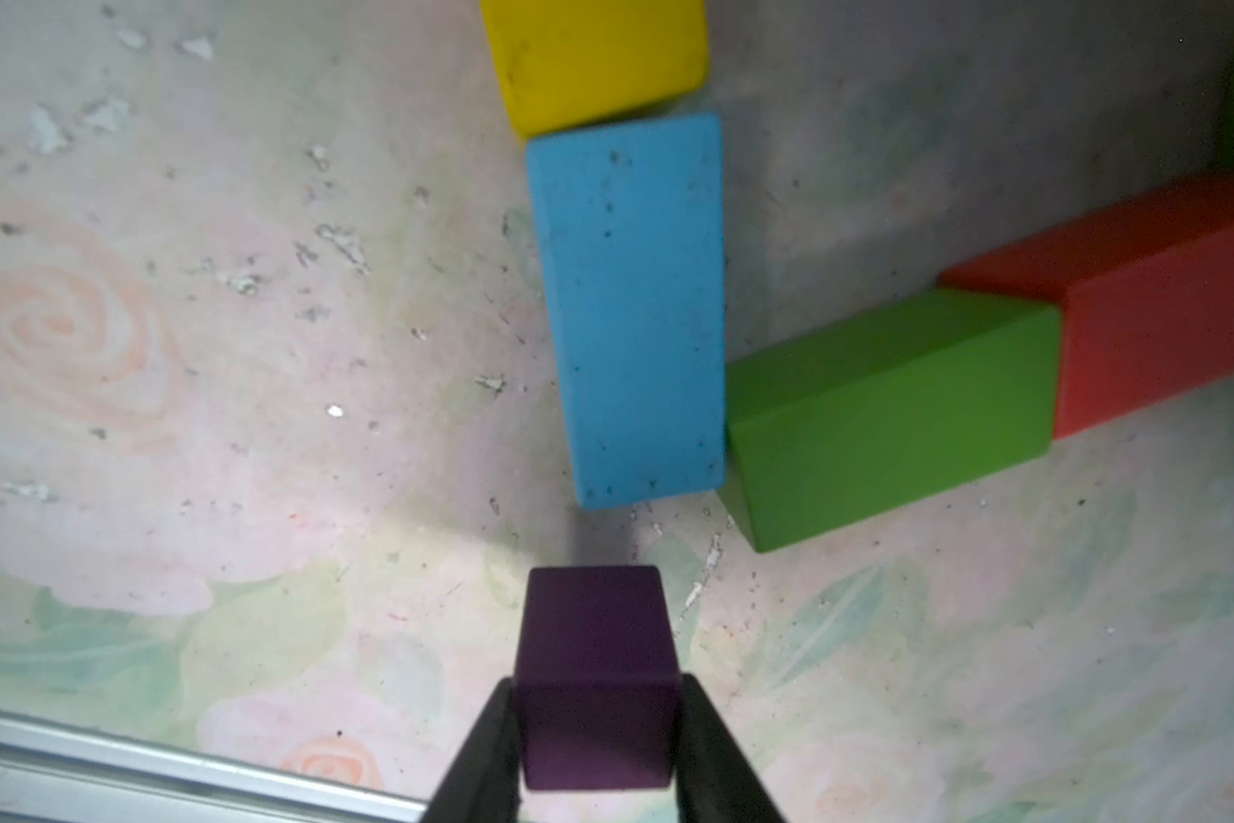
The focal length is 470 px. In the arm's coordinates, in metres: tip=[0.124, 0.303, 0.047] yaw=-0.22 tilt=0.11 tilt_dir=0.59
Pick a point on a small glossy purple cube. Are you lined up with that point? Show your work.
Small glossy purple cube: at (591, 638)
Where the gripper would land: (585, 688)
Gap right in the picture ≈ 0.001 m
Gap up in the picture ≈ 0.014 m
Picture right, in the arm's axes = (cos(yaw), sin(yaw)) = (cos(-0.22), sin(-0.22)) = (0.976, -0.218)
Picture up, in the arm's axes = (-sin(yaw), cos(yaw)) = (0.218, 0.976)
Move = gap right × picture right + gap up × picture up = 0.001 × (0.976, -0.218) + 0.014 × (0.218, 0.976) = (0.004, 0.013) m
Target = tip + move = (0.124, 0.303) + (0.004, 0.013) = (0.128, 0.316) m
Length of the move = √(0.004² + 0.013²) = 0.014 m
Lined up (within 0.02 m)? 0.014 < 0.02, so yes
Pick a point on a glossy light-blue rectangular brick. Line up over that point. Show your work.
Glossy light-blue rectangular brick: at (635, 308)
Where the gripper would land: (585, 688)
Gap right in the picture ≈ 0.008 m
Gap up in the picture ≈ 0.070 m
Picture right, in the arm's axes = (cos(yaw), sin(yaw)) = (cos(-0.22), sin(-0.22)) = (0.976, -0.218)
Picture up, in the arm's axes = (-sin(yaw), cos(yaw)) = (0.218, 0.976)
Move = gap right × picture right + gap up × picture up = 0.008 × (0.976, -0.218) + 0.070 × (0.218, 0.976) = (0.023, 0.067) m
Target = tip + move = (0.124, 0.303) + (0.023, 0.067) = (0.147, 0.370) m
Length of the move = √(0.023² + 0.067²) = 0.071 m
Lined up before the move (within 0.02 m)? 0.071 ≥ 0.02, so no
